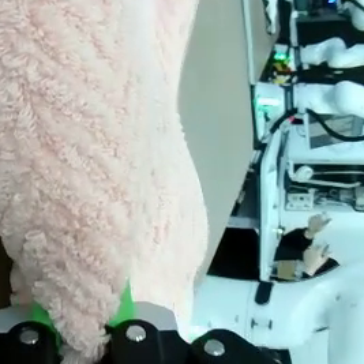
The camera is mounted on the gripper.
What's the z-distance of the towel at (48,52) from the camera in centimetres? A rough figure will do. Tell me briefly.
The camera is 10 cm from the towel at (48,52).
I'd like the distance from the camera to point (2,33). In centimetres, please. A rough figure will do. Tell me briefly.
Roughly 10 cm from the viewpoint.
I'm trying to tell which is farther from the camera, point (48,214) or point (267,237). Tell me briefly.
That's point (267,237).
I'd like to know how much farther point (187,127) is than point (80,162) from where the camera is. In centimetres, please. A rough figure will do. Tell me briefly.
Roughly 36 cm farther from the camera.
I want to know how far point (75,12) is from the camera. In centimetres, please. A rough figure will do. Tell me briefly.
The camera is 11 cm from point (75,12).
